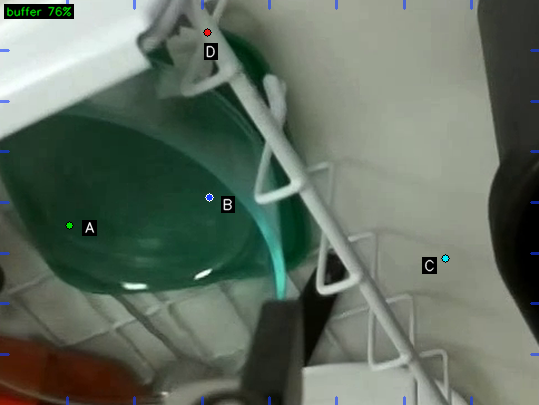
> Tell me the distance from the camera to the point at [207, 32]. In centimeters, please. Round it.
Approximately 25 cm.
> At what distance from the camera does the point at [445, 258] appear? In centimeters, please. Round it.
Approximately 41 cm.
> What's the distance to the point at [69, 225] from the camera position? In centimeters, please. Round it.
Approximately 40 cm.
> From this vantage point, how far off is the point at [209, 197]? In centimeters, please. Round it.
Approximately 38 cm.
